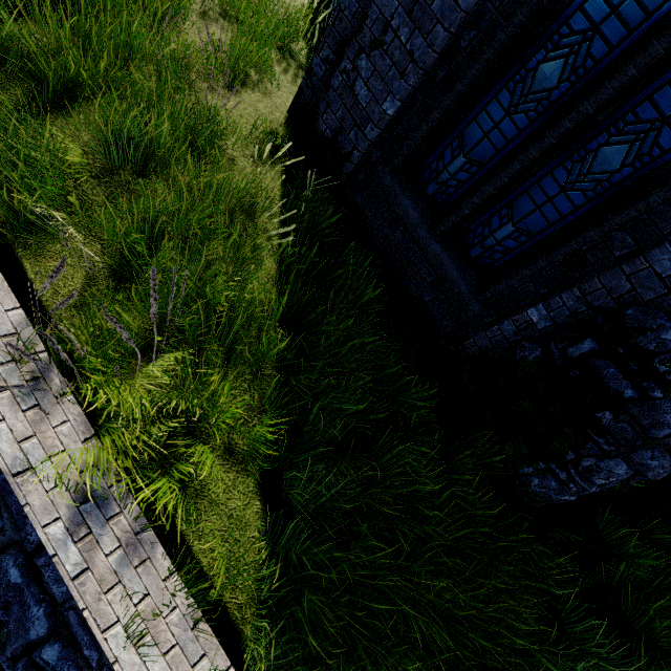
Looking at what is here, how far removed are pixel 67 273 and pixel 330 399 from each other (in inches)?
103

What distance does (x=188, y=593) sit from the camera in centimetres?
237

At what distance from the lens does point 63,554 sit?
6.96 ft

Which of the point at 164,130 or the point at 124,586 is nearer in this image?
the point at 124,586

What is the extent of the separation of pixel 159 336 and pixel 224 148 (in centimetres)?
270

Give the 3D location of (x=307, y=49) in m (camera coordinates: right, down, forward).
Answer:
(-0.51, -5.25, 6.16)

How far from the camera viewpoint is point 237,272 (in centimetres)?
333

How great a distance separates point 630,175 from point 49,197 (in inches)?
208

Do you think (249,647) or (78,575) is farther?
(249,647)

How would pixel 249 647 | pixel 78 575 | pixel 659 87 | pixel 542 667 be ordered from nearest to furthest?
pixel 78 575, pixel 249 647, pixel 659 87, pixel 542 667

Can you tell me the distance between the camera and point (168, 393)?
8.54 ft

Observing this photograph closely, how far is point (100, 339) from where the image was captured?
262cm

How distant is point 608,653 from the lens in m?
3.50

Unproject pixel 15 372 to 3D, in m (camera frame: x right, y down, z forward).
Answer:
(-2.25, 0.26, 2.35)

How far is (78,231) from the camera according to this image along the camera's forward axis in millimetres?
3012

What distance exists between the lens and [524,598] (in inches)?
135

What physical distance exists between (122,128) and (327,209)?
2.52 metres

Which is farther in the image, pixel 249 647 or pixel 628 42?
pixel 628 42

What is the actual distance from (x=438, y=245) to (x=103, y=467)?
4.17 meters

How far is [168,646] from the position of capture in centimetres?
221

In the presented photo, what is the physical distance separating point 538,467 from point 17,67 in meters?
6.79

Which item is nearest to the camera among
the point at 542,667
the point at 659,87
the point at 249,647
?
the point at 249,647

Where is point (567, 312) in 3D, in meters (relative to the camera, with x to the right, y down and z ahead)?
(2.50, -0.24, 3.61)
